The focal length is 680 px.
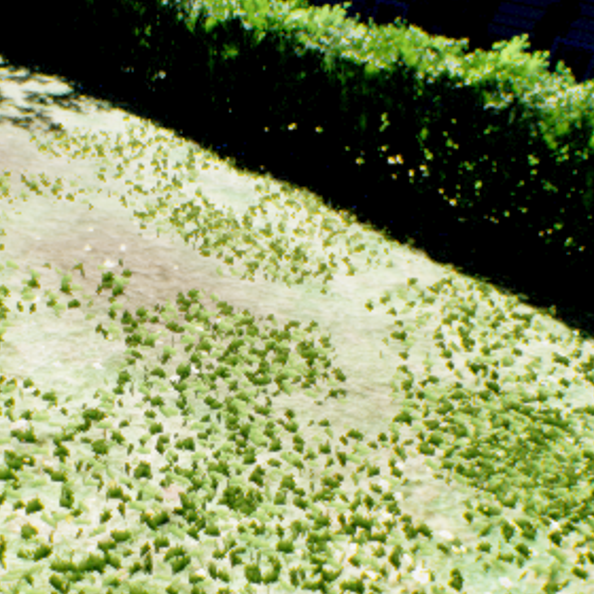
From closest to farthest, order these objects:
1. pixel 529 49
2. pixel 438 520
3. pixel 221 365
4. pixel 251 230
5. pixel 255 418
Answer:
pixel 438 520 < pixel 255 418 < pixel 221 365 < pixel 251 230 < pixel 529 49

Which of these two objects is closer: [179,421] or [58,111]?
[179,421]

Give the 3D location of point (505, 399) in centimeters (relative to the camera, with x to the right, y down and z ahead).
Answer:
(180, 96, 631)

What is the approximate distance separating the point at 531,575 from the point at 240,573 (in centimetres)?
195

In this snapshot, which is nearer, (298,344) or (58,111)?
(298,344)

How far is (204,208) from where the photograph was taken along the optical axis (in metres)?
9.26

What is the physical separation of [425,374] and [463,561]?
91.6 inches

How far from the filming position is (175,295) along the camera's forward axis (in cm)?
662

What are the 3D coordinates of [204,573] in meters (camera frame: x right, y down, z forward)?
(-0.49, 1.48, 3.41)

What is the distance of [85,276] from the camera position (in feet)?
21.4

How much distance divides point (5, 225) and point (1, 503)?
4632 millimetres

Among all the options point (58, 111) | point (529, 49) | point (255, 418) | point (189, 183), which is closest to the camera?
point (255, 418)

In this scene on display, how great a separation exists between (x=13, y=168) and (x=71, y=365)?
5073mm

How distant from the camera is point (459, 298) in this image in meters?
8.38

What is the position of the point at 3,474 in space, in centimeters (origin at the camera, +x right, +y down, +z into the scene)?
(-177, 106, 375)

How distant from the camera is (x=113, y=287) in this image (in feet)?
21.2

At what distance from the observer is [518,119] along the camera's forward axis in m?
10.1

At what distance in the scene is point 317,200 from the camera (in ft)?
35.2

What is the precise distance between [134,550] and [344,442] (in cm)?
195

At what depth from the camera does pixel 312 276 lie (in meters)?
7.96

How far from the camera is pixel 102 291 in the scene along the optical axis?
631 centimetres

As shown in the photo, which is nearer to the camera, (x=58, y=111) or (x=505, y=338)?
(x=505, y=338)

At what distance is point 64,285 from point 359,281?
11.6 ft
